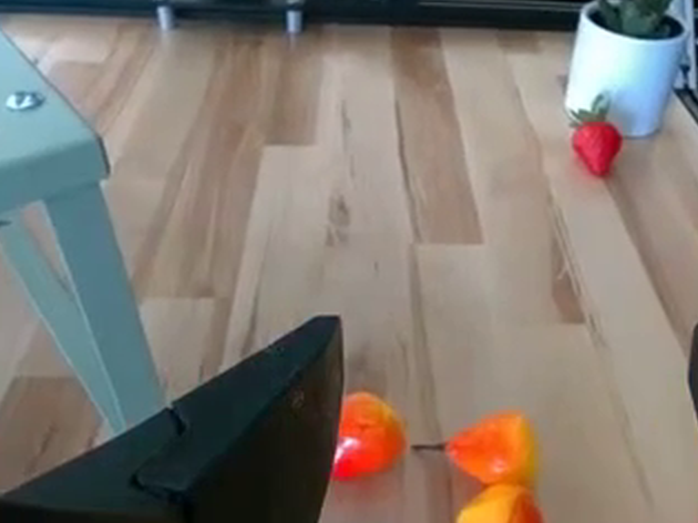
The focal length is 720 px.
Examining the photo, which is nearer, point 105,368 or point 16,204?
point 16,204

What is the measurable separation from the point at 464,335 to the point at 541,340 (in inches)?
1.50

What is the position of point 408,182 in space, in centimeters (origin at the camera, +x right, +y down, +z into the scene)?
(3.8, -4.9, 44.6)

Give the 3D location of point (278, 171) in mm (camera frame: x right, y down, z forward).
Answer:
(-42, -56, 455)

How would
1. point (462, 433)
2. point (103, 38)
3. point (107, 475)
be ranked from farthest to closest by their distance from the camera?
point (103, 38)
point (462, 433)
point (107, 475)

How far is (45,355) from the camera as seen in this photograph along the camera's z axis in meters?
0.344

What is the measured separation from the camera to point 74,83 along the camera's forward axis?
0.543 metres

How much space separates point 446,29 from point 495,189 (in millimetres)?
249

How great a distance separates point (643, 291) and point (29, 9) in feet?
1.815

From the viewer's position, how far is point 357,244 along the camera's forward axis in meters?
0.401

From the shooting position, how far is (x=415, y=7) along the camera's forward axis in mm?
624

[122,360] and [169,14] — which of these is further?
[169,14]

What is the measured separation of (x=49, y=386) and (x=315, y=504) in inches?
10.45

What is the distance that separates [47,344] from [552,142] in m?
0.332

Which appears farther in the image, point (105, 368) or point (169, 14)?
point (169, 14)

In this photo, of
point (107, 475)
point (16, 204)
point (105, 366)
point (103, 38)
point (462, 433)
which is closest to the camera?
point (107, 475)

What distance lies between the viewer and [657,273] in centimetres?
37.9

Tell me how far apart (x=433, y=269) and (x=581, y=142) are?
0.150 metres

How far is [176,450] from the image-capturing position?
69 mm

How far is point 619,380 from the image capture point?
1.059 ft

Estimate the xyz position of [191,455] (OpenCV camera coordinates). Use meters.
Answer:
(-0.014, 0.018, 0.068)

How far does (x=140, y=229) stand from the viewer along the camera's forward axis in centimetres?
41.3

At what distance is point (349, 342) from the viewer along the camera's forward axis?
0.345 meters
